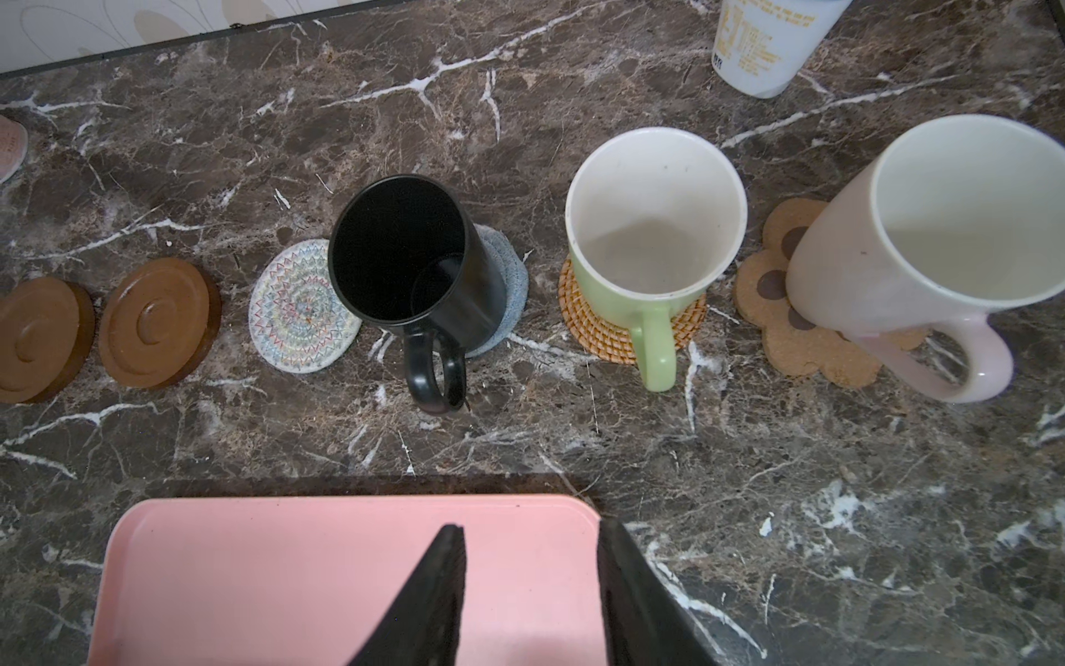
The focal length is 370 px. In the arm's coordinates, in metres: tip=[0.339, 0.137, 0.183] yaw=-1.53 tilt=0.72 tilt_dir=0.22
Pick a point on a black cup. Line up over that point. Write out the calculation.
Black cup: pixel (404, 260)
Going straight down, the gripper lands at: (571, 473)
Error right in the image ≈ -0.116 m
Error up in the image ≈ 0.136 m
Image right, in the arm's axes = (cos(yaw), sin(yaw)) = (cos(-1.53), sin(-1.53)) = (0.041, -0.999)
Image up, in the arm's axes = (-sin(yaw), cos(yaw)) = (0.999, 0.041)
Move = error right · image right + error up · image up = -0.116 · (0.041, -0.999) + 0.136 · (0.999, 0.041) = (0.131, 0.121) m
Target = tip + move = (0.339, 0.137) + (0.131, 0.121) = (0.470, 0.258) m
Length of the move = √(0.131² + 0.121²) = 0.178 m
Lined up already (within 0.02 m)? 0.178 ≥ 0.02, so no
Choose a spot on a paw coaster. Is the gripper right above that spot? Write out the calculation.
Paw coaster: pixel (766, 300)
Going straight down, the gripper lands at: (571, 473)
Error right in the image ≈ 0.137 m
Error up in the image ≈ 0.110 m
Image right, in the arm's axes = (cos(yaw), sin(yaw)) = (cos(-1.53), sin(-1.53)) = (0.041, -0.999)
Image up, in the arm's axes = (-sin(yaw), cos(yaw)) = (0.999, 0.041)
Move = error right · image right + error up · image up = 0.137 · (0.041, -0.999) + 0.110 · (0.999, 0.041) = (0.116, -0.132) m
Target = tip + move = (0.339, 0.137) + (0.116, -0.132) = (0.455, 0.005) m
Length of the move = √(0.116² + (-0.132)²) = 0.176 m
Lined up (within 0.02 m)? 0.176 ≥ 0.02, so no
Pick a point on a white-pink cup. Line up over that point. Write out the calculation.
White-pink cup: pixel (922, 231)
Going straight down, the gripper lands at: (571, 473)
Error right in the image ≈ 0.200 m
Error up in the image ≈ 0.129 m
Image right, in the arm's axes = (cos(yaw), sin(yaw)) = (cos(-1.53), sin(-1.53)) = (0.041, -0.999)
Image up, in the arm's axes = (-sin(yaw), cos(yaw)) = (0.999, 0.041)
Move = error right · image right + error up · image up = 0.200 · (0.041, -0.999) + 0.129 · (0.999, 0.041) = (0.137, -0.195) m
Target = tip + move = (0.339, 0.137) + (0.137, -0.195) = (0.476, -0.058) m
Length of the move = √(0.137² + (-0.195)²) = 0.238 m
Lined up already (within 0.02 m)? 0.238 ≥ 0.02, so no
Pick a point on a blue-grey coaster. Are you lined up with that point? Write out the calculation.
Blue-grey coaster: pixel (516, 280)
Going straight down, the gripper lands at: (571, 473)
Error right in the image ≈ -0.040 m
Error up in the image ≈ 0.131 m
Image right, in the arm's axes = (cos(yaw), sin(yaw)) = (cos(-1.53), sin(-1.53)) = (0.041, -0.999)
Image up, in the arm's axes = (-sin(yaw), cos(yaw)) = (0.999, 0.041)
Move = error right · image right + error up · image up = -0.040 · (0.041, -0.999) + 0.131 · (0.999, 0.041) = (0.129, 0.045) m
Target = tip + move = (0.339, 0.137) + (0.129, 0.045) = (0.468, 0.182) m
Length of the move = √(0.129² + 0.045²) = 0.137 m
Lined up (within 0.02 m)? 0.137 ≥ 0.02, so no
